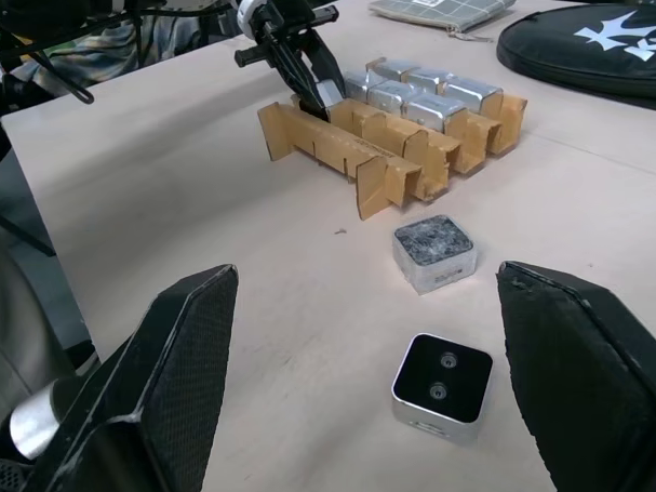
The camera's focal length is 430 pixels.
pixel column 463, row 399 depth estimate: 0.19 metres.
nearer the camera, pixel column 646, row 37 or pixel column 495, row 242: Pixel column 495, row 242.
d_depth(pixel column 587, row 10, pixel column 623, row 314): 0.45 metres.
